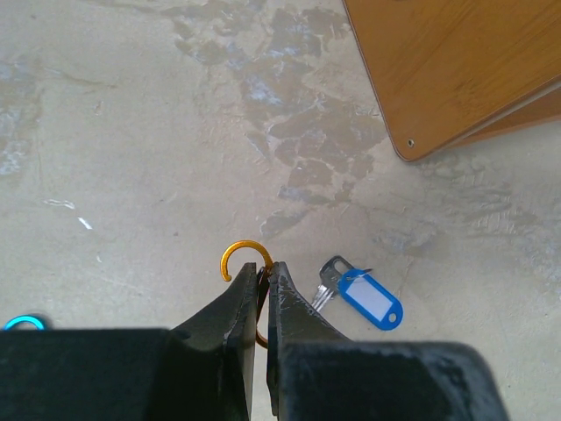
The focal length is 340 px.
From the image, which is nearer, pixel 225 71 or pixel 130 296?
pixel 130 296

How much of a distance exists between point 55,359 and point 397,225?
22.1 centimetres

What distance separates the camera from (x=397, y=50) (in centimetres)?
20.3

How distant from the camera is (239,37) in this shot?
23.4 cm

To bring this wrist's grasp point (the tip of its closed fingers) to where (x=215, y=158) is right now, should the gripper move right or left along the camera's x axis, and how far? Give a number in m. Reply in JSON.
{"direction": "left", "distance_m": 0.037}

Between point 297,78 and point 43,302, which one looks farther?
point 297,78

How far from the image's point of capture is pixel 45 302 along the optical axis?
7.59 inches

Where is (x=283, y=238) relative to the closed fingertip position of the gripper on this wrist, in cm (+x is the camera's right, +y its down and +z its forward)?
(0.7, -0.9, 7.0)

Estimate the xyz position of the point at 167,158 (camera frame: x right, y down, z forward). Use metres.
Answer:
(-0.074, -0.035, 0.215)

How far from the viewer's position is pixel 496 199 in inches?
9.60

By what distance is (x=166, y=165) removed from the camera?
214mm

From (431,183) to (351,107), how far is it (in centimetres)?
7.8

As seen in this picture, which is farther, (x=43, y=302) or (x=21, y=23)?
(x=21, y=23)

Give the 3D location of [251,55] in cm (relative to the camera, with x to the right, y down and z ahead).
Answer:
(-2.3, -10.8, 23.3)

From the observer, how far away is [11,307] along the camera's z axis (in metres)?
0.190

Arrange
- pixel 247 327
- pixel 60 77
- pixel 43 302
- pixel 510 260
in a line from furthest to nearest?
1. pixel 510 260
2. pixel 60 77
3. pixel 43 302
4. pixel 247 327

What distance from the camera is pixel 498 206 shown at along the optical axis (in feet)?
0.798

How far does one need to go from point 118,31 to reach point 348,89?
159mm

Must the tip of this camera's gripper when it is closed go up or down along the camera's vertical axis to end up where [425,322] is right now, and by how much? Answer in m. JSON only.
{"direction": "down", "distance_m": 0.047}

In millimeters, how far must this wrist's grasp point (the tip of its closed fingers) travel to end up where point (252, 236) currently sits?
69

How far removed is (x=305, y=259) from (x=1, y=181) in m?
0.188

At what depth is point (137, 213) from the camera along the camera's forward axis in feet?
0.680

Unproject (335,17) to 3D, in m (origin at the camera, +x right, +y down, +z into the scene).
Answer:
(0.037, -0.144, 0.247)

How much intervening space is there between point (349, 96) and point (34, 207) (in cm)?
21.2

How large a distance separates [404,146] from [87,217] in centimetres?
20.5

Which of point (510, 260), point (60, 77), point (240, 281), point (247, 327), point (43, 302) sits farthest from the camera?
point (510, 260)

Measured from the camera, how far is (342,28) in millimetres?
247
